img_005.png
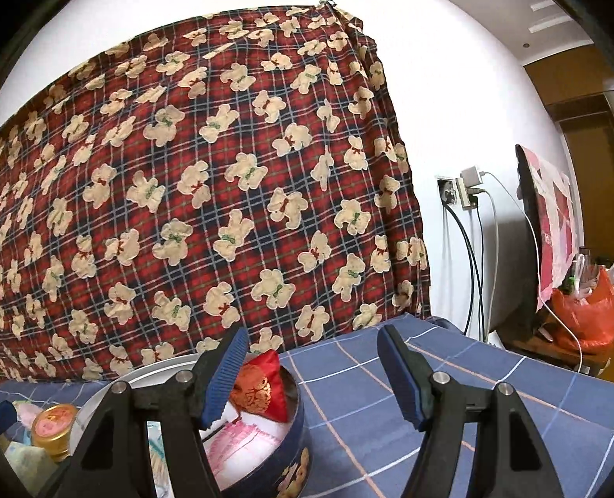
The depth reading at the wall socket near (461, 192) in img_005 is 57 centimeters.
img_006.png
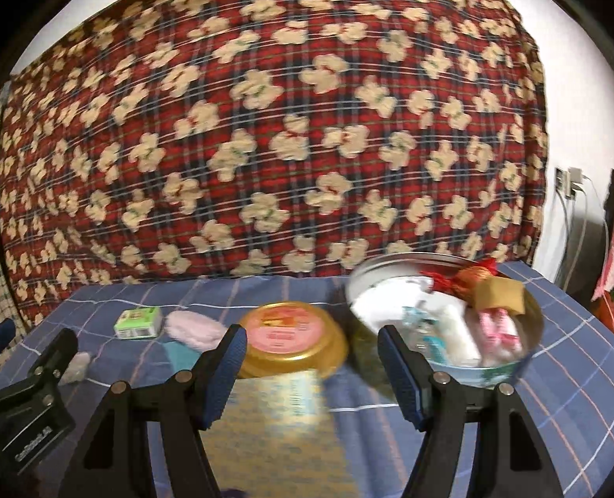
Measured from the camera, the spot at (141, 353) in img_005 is 33 centimeters away.
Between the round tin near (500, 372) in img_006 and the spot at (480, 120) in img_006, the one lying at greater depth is the spot at (480, 120) in img_006.
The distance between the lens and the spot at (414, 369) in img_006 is 7 centimeters.
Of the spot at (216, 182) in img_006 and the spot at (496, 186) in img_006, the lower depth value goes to the spot at (216, 182) in img_006.
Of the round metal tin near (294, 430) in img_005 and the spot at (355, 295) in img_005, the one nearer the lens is the round metal tin near (294, 430) in img_005.
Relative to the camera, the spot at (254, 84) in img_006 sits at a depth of 31 centimeters.
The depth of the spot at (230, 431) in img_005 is 16 centimeters.
